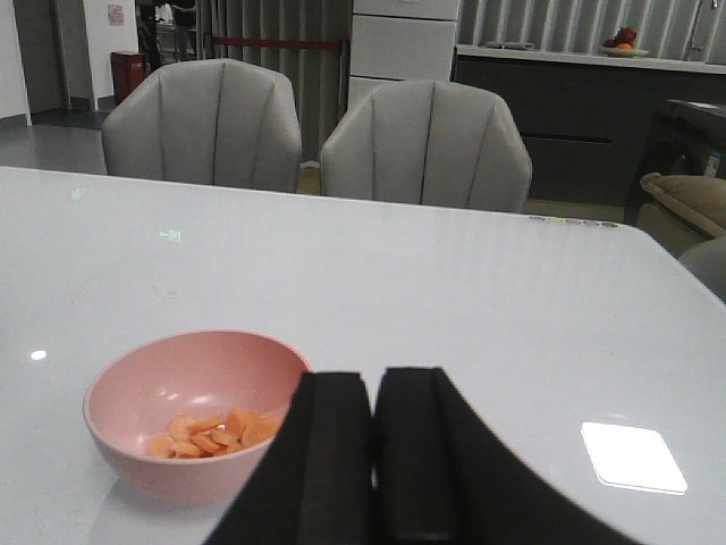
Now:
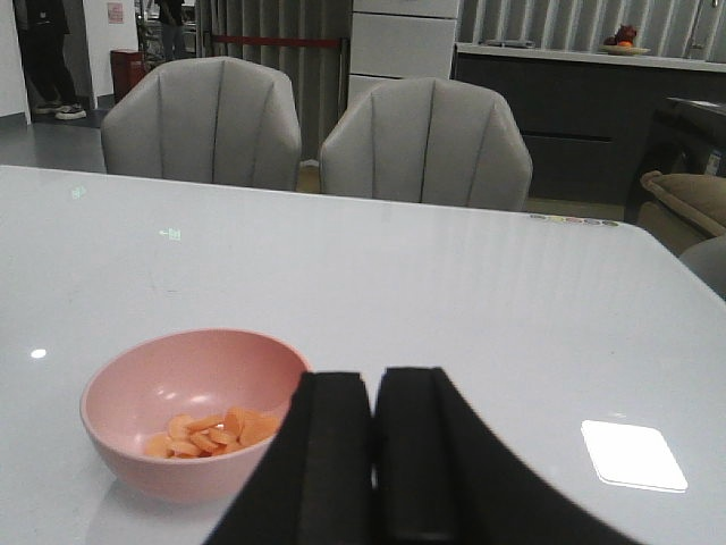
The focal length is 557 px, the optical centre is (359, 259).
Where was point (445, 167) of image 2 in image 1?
[445, 169]
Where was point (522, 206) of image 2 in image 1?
[522, 207]
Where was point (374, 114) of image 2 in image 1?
[374, 115]
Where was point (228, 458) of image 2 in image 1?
[229, 458]
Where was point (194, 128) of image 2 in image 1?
[194, 130]
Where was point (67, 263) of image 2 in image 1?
[68, 265]
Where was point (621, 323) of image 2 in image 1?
[620, 324]
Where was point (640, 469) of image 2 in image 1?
[640, 470]
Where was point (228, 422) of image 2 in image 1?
[229, 423]
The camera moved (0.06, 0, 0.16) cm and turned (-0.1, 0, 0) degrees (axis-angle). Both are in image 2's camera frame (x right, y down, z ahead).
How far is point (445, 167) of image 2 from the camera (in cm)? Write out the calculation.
In image 1: (445, 169)
Lens distortion: small
Corrected for the turn = (445, 169) rotated by (0.1, 0, 0) degrees = (445, 168)
Shift in y = 168 - 167 = 1 px, too small to triangulate
Depth by eye: about 134.4 cm
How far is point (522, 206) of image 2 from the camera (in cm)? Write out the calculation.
In image 1: (522, 207)
Lens distortion: small
Corrected for the turn = (522, 207) rotated by (0.1, 0, 0) degrees = (522, 206)
Shift in x = 522 - 522 = 0 px, too small to triangulate
Depth by eye: about 124.6 cm
